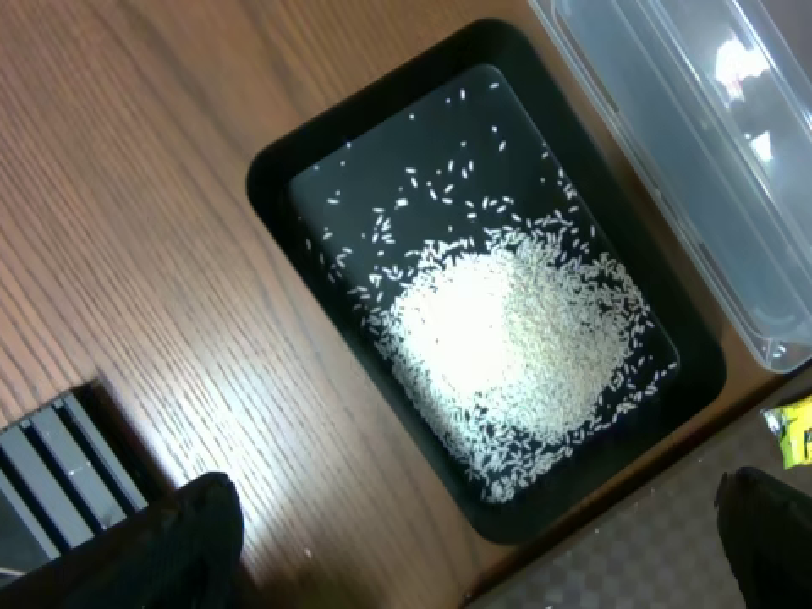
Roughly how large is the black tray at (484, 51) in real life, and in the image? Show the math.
Actual span: about 28.8 cm
Opposite edges: (367, 89), (620, 469)
Span in pixels = sqrt((620 - 367)^2 + (469 - 89)^2) = 457 px
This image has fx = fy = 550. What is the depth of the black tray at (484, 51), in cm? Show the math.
Depth = focal length * actual span / span in pixels = 550 * 28.8 / 457 = 34.7 cm
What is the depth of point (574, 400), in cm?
36.2
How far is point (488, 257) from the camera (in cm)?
35.4
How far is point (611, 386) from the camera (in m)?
0.366
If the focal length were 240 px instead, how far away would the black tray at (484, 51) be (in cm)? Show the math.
Depth = focal length * actual span / span in pixels = 240 * 28.8 / 457 = 15.1 cm
